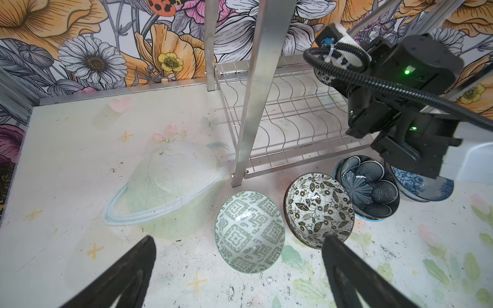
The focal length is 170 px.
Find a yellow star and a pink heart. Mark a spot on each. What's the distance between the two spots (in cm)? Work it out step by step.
Yellow star: pixel (95, 250), depth ≈ 30.1 cm
Pink heart: pixel (119, 105), depth ≈ 43.6 cm
Difference across the image ≈ 27.4 cm
Depth difference = 43.6 − 30.1 = 13.5 cm
Straight-line distance = √(difference across the image² + depth difference²) = √(27.4² + 13.5²) = 30.5 cm
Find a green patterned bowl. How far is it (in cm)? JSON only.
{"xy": [249, 231], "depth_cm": 33.2}
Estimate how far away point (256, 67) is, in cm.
13.0
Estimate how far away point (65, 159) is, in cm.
36.4
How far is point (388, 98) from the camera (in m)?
0.23
